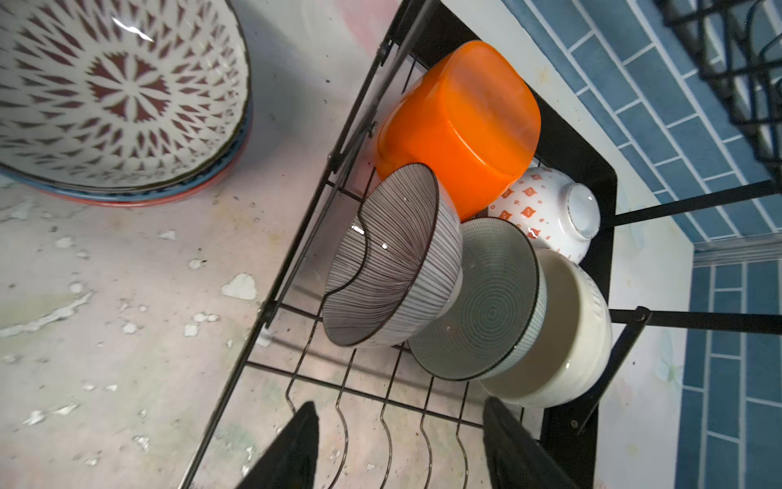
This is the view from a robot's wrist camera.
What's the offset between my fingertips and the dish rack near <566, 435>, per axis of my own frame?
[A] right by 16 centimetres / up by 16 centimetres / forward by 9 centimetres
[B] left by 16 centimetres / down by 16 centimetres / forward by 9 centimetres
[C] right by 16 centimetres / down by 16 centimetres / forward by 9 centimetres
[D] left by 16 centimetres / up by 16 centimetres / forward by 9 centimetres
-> C
